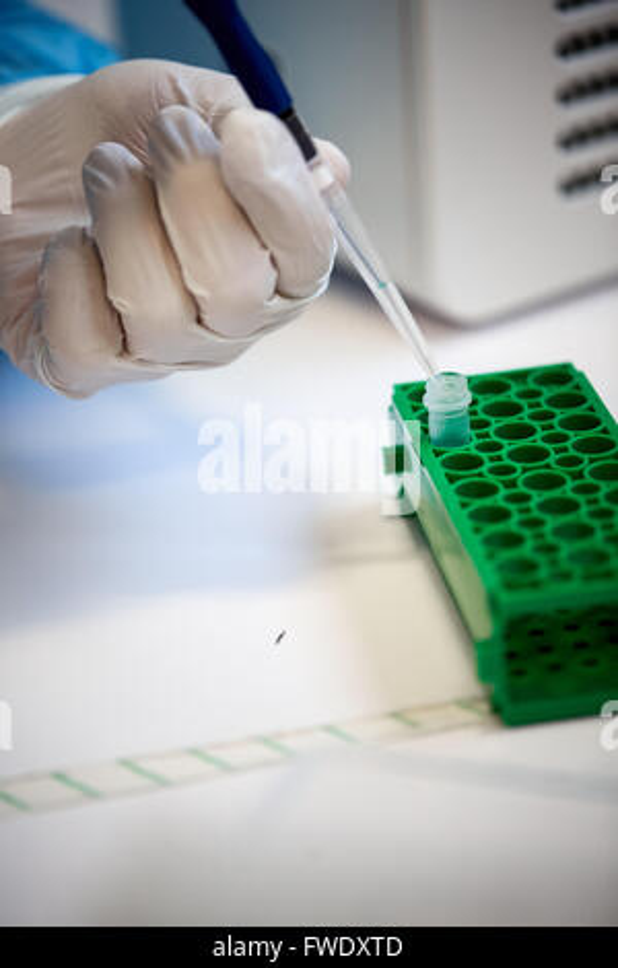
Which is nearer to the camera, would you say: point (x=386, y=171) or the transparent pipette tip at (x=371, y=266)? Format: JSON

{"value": "transparent pipette tip at (x=371, y=266)"}

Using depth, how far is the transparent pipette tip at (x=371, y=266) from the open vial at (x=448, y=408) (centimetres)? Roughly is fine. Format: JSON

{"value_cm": 4}

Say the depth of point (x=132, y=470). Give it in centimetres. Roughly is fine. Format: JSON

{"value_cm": 48}

